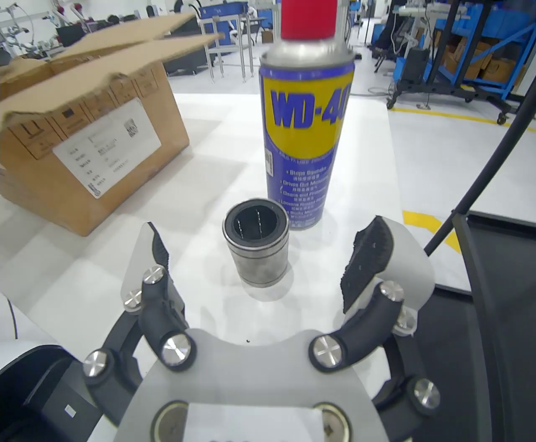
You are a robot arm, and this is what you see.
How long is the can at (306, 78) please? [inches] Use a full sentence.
The longest visible dimension of the can at (306, 78) is 6 inches.

